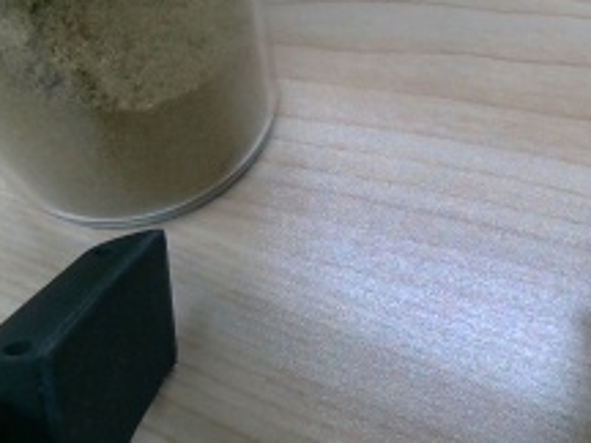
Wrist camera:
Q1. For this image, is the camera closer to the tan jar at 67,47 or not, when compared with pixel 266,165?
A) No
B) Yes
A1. B

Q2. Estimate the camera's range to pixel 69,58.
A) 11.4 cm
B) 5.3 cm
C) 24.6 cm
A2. A

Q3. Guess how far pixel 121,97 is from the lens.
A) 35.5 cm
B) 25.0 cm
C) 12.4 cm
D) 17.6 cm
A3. C

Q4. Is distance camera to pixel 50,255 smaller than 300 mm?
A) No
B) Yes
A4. B

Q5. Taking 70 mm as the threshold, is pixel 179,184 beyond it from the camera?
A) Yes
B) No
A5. A

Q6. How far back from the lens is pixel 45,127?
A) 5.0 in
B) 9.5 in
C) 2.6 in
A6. A

